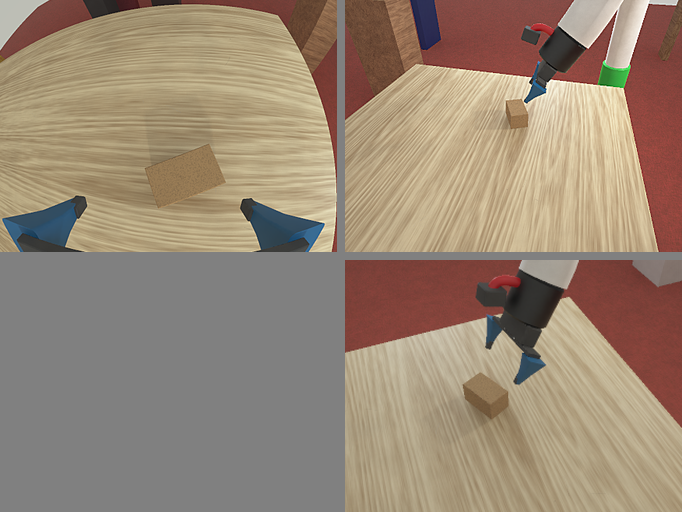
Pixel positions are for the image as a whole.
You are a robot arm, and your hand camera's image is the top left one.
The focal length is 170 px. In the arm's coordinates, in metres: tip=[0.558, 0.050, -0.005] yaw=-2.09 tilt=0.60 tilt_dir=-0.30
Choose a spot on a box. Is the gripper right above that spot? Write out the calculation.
Box: at (185, 176)
Where the gripper would land if lowered straight down: (175, 202)
Offset right in the image ≈ 0.012 m
Offset up in the image ≈ 0.026 m
Image right, in the arm's axes = (cos(yaw), sin(yaw)) = (cos(-2.09), sin(-2.09)) = (-0.496, -0.868)
Image up, in the arm's axes = (-sin(yaw), cos(yaw)) = (0.868, -0.496)
Move = offset right × image right + offset up × image up = 0.012 × (-0.496, -0.868) + 0.026 × (0.868, -0.496) = (0.017, -0.023) m
Goal = tip + move = (0.558, 0.050) + (0.017, -0.023) = (0.575, 0.027) m
Length of the move = √(0.017² + (-0.023)²) = 0.029 m
Lined up (within 0.02 m)? 0.029 ≥ 0.02, so no
